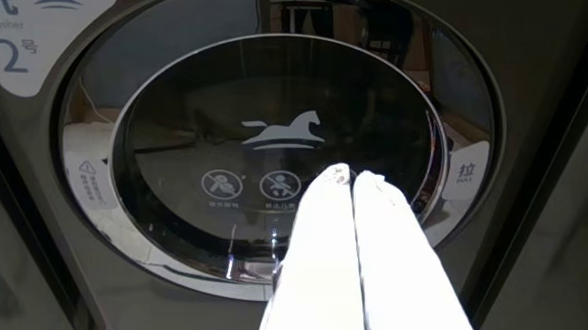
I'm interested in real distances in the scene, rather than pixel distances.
Work out how far the spot at pixel (13,27) is from the spot at pixel (257,151). Around 29.0 cm.
Work out how far the spot at pixel (120,36) is from the spot at pixel (25,327). Around 67.6 cm.
Work out how far the spot at pixel (130,214) is from the spot at pixel (335,87). Around 32.4 cm.
